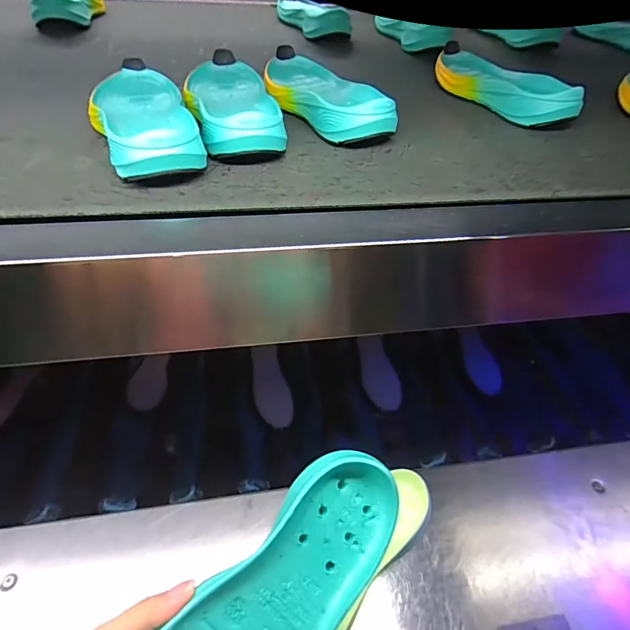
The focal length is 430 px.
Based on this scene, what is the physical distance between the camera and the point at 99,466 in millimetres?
666

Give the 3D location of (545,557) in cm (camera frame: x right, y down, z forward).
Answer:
(29.8, 31.3, 55.5)

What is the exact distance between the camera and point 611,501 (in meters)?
0.610

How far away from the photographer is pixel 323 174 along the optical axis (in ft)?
1.211

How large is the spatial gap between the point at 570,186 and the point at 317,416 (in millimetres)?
499

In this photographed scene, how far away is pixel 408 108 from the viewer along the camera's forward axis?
0.498m

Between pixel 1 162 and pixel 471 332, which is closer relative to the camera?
pixel 1 162

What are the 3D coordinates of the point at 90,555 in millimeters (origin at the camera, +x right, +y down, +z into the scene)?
(-272, 291, 520)

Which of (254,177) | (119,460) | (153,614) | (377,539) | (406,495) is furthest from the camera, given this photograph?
(119,460)

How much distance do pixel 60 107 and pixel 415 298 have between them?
552 millimetres

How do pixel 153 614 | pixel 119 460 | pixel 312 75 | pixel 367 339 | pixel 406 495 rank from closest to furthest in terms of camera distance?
pixel 153 614 < pixel 312 75 < pixel 406 495 < pixel 119 460 < pixel 367 339

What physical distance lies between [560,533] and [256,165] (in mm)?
606

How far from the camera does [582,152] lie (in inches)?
17.02

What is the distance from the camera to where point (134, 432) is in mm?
693

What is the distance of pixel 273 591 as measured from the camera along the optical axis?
0.263m

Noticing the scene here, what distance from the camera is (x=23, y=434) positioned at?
63.4cm

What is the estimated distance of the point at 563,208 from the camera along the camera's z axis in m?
0.339

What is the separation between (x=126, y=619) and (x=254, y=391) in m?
0.494

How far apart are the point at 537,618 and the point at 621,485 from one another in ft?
0.838

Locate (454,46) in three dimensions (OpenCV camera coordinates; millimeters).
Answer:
(188, -362, 579)

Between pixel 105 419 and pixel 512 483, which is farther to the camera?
pixel 105 419

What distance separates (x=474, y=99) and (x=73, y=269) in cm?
53.6
